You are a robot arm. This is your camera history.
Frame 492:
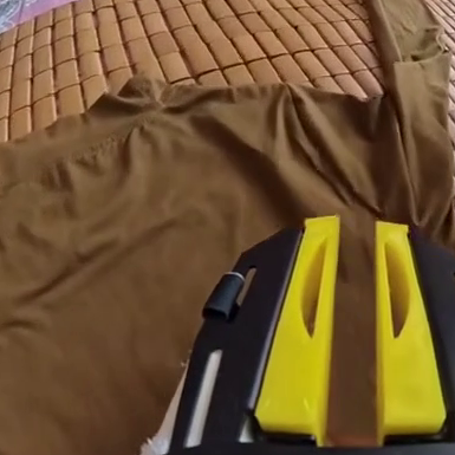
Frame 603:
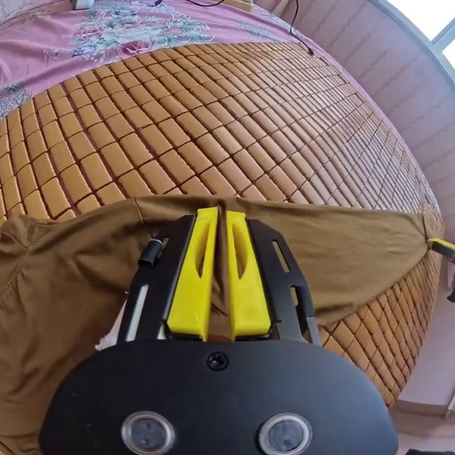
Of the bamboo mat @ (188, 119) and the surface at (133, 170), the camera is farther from the bamboo mat @ (188, 119).
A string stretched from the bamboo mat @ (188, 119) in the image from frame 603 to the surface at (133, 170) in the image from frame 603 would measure 9.3 cm.
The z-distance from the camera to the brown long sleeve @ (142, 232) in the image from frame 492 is 23.5 cm.
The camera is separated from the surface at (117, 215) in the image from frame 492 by 23.9 cm.
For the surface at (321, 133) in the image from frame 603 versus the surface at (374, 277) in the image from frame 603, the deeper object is the surface at (321, 133) in the image from frame 603.
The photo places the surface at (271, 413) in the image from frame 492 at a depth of 6.4 cm.
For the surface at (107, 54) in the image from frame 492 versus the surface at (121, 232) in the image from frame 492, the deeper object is the surface at (107, 54) in the image from frame 492.
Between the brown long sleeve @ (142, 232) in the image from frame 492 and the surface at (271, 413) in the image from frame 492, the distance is 18.7 cm.
